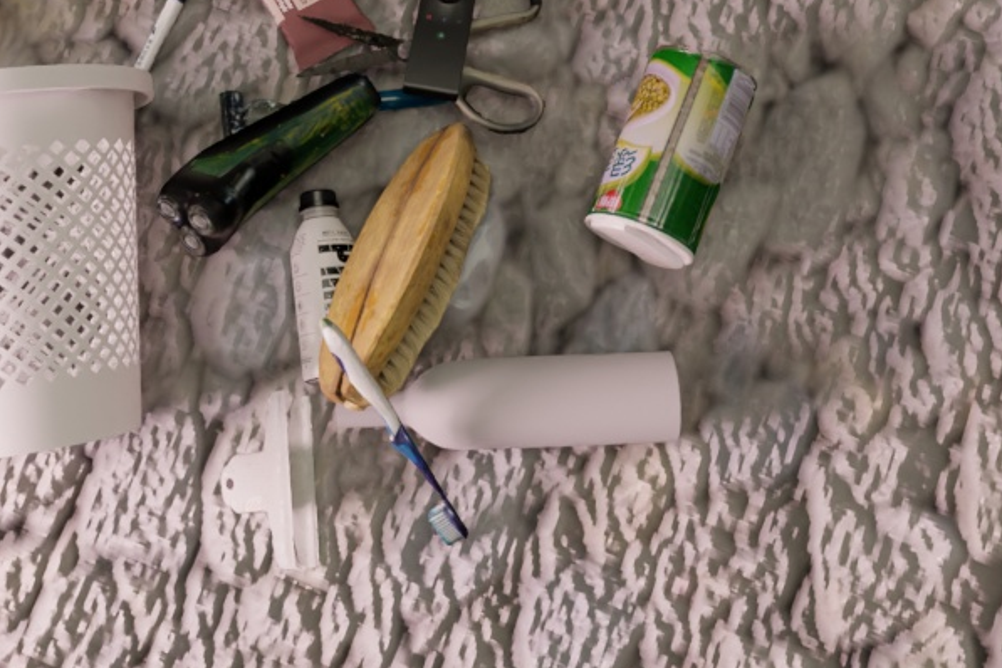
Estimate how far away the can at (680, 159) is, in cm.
92.4
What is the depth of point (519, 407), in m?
0.872
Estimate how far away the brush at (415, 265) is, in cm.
90.5
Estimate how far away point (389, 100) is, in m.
0.958
